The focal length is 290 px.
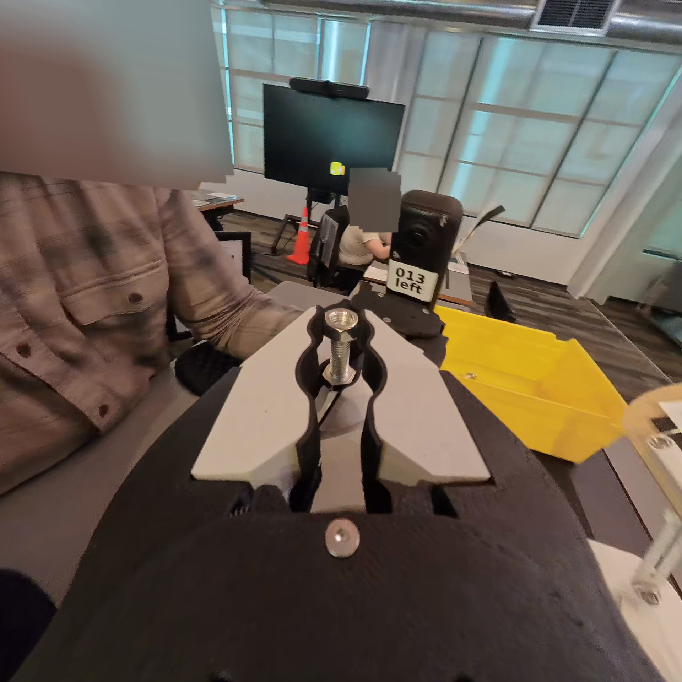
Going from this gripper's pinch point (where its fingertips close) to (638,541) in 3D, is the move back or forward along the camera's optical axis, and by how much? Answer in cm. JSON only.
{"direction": "forward", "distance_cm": 18.6}

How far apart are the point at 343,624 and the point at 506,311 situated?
140.4cm

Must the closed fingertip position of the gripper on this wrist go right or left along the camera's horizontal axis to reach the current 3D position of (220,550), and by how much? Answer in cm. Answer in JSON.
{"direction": "left", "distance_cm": 2.0}

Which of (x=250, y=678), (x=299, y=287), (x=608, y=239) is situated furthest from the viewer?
(x=608, y=239)

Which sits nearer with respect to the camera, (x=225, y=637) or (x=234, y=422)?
(x=225, y=637)

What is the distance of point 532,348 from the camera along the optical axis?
1.762ft

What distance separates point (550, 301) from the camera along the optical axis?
162.20 inches

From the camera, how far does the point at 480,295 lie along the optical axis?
3.875 metres

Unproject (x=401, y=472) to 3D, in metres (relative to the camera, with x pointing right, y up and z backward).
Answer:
(0.014, -0.031, -0.068)

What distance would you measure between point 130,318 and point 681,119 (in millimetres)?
5818

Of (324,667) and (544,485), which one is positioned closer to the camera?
(324,667)

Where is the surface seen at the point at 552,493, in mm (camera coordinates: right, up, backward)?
(45, -32, -60)

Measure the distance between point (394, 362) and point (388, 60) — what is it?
5.435 meters

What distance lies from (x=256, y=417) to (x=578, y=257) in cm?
588.7

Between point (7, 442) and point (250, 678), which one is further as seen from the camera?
point (7, 442)

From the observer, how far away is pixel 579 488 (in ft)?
1.272

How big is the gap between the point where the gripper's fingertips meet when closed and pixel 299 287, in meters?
0.646

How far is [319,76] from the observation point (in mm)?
4265

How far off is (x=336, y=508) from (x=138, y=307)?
0.321 meters

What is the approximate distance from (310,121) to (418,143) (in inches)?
76.91

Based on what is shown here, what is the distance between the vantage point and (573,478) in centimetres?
39.9

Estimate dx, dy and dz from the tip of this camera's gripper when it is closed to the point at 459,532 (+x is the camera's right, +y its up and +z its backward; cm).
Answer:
(2.0, -4.9, 10.2)

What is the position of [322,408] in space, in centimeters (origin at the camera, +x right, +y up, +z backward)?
(-0.9, -3.5, -14.8)

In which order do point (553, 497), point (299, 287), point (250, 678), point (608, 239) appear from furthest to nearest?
1. point (608, 239)
2. point (299, 287)
3. point (553, 497)
4. point (250, 678)

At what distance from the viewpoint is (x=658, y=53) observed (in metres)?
3.269

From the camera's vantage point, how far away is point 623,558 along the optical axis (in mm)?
317

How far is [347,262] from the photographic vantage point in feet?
8.064
